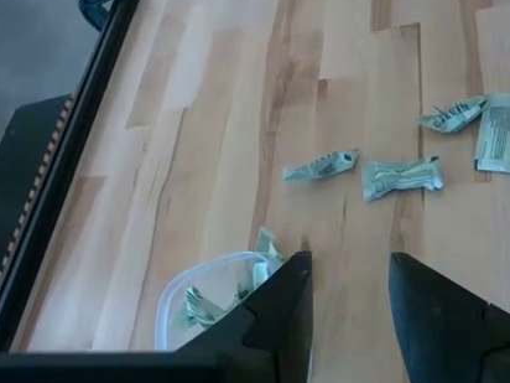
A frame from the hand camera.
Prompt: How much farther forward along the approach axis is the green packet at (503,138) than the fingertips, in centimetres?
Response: 16.5

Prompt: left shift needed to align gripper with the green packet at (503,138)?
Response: no

